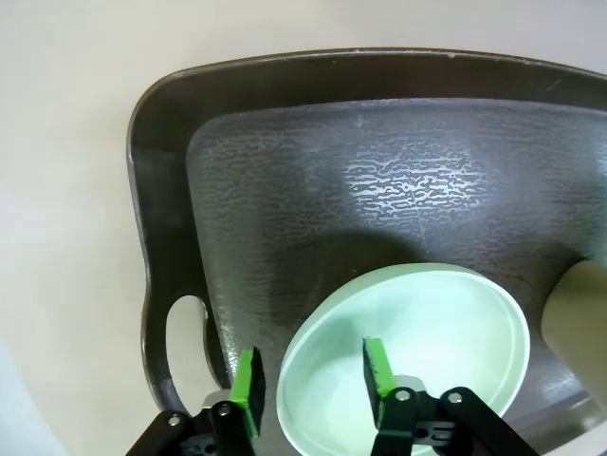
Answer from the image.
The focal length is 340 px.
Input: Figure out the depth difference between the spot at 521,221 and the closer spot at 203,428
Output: 7.0cm.
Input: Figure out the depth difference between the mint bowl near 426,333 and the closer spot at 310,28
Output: 3.7cm.
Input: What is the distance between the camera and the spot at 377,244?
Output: 16.6cm.
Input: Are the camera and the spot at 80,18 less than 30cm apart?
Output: Yes.
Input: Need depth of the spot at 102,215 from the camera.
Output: 15.3cm.
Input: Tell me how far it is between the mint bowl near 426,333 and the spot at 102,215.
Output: 18.4cm.
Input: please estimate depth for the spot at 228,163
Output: 15.0cm.
